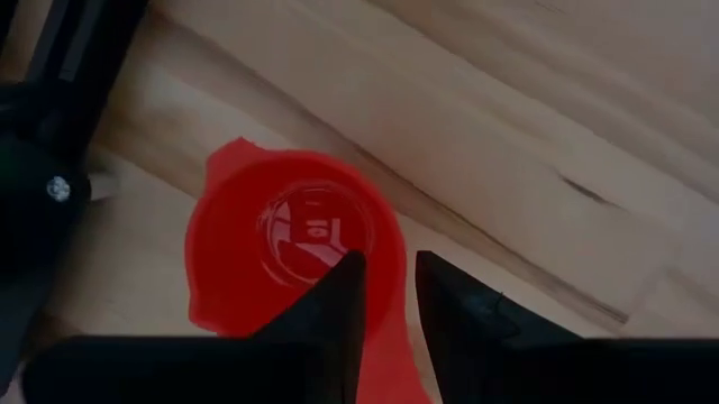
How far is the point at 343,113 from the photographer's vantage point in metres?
0.162

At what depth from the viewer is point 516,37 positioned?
15.0 cm

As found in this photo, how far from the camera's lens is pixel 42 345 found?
196 millimetres

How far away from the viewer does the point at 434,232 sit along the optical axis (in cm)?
16.5

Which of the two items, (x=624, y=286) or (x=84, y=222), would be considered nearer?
(x=624, y=286)

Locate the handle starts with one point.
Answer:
[390,294]

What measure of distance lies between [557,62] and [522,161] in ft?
0.139

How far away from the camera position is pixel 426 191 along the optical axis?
0.163 meters

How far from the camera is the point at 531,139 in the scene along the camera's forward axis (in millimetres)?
155

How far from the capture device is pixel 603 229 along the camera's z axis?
0.517ft

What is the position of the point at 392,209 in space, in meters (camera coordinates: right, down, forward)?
(0.014, 0.002, 0.166)

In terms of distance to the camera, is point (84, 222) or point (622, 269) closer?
point (622, 269)

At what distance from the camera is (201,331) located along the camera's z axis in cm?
18.5

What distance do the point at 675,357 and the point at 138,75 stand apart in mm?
204

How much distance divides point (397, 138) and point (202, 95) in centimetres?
9.2

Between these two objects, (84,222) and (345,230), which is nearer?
(345,230)

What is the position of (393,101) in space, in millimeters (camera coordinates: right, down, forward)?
(14, -45, 159)

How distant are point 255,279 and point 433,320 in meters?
0.085
